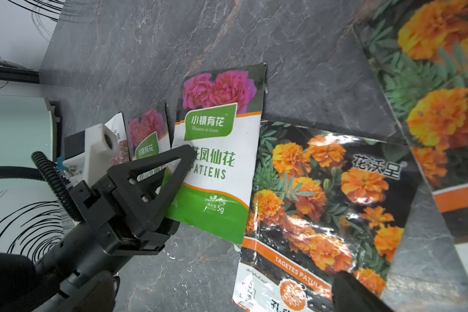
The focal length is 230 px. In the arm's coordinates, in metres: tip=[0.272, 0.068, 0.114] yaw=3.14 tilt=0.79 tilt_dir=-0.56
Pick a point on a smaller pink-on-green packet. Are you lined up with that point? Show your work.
Smaller pink-on-green packet: pixel (149, 137)
Going straight down, the gripper lands at: (314, 214)
Offset right in the picture ≈ -0.225 m
Offset up in the picture ≈ 0.053 m
Picture right, in the arm's axes = (cos(yaw), sin(yaw)) = (cos(3.14), sin(3.14)) = (-1.000, 0.002)
Picture up, in the arm's axes = (-sin(yaw), cos(yaw)) = (-0.002, -1.000)
Move = offset right * picture right + offset up * picture up = -0.225 * (-1.000, 0.002) + 0.053 * (-0.002, -1.000) = (0.225, -0.053) m
New position = tip + move = (0.272, 0.068) + (0.225, -0.053) = (0.497, 0.015) m
Length of the move = sqrt(0.225^2 + (-0.053)^2) = 0.231 m
Lined up (within 0.02 m)? 0.231 >= 0.02, so no
